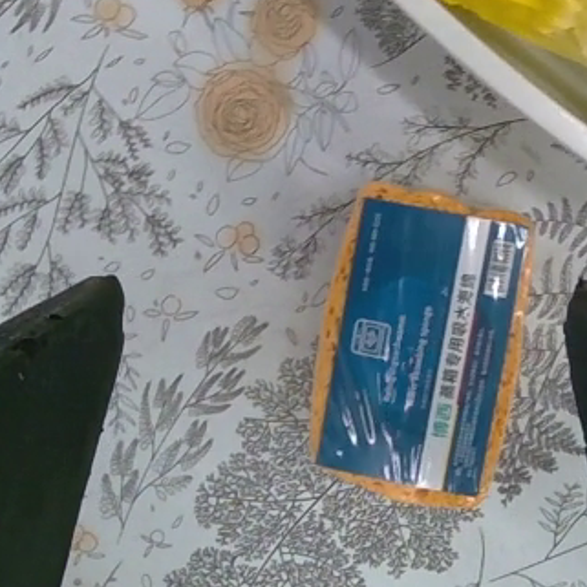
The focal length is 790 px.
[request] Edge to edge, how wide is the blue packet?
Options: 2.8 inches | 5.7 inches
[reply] 2.8 inches
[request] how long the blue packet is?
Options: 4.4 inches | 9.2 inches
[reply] 4.4 inches
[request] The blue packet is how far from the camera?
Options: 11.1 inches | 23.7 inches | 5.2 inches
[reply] 11.1 inches
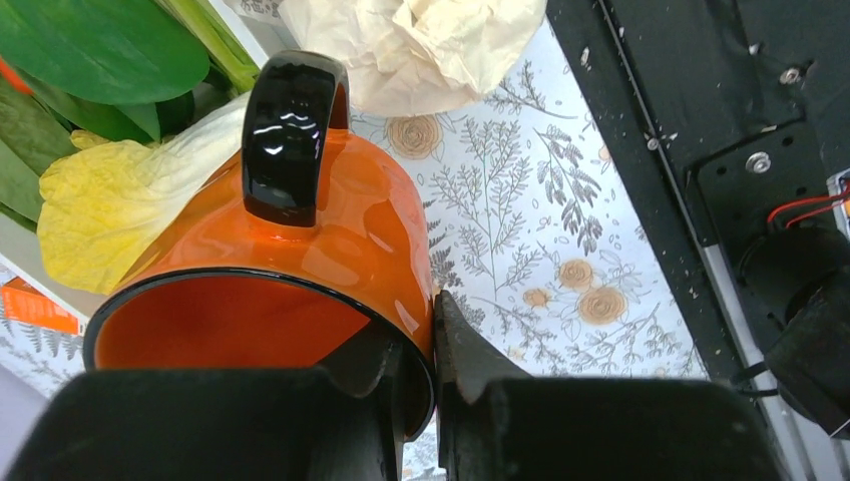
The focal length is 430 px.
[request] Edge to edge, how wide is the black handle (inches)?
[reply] 0.6 inches.
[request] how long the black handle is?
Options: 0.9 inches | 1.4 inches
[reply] 1.4 inches
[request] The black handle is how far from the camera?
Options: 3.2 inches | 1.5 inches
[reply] 3.2 inches
